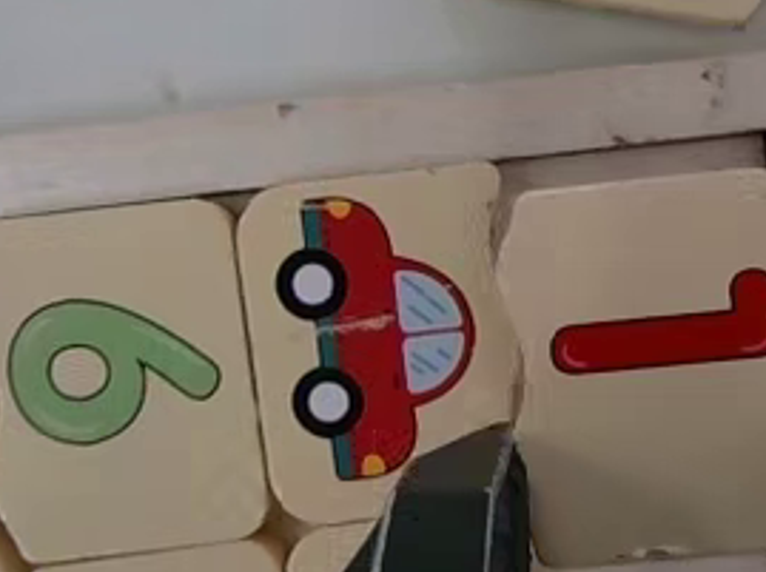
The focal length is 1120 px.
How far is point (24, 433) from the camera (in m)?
0.113
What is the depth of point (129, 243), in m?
0.112
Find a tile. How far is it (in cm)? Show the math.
Pixel: (103, 311)
Endpoints: (89, 212), (136, 550)
Size in pixels = √((136 - 89)² + (550 - 212)²) = 341 px
Real size ≈ 3.5 cm
Depth = focal length × real size / size in pixels = 1120 × 3.5 / 341 = 11.5 cm
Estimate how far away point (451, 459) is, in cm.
9.2
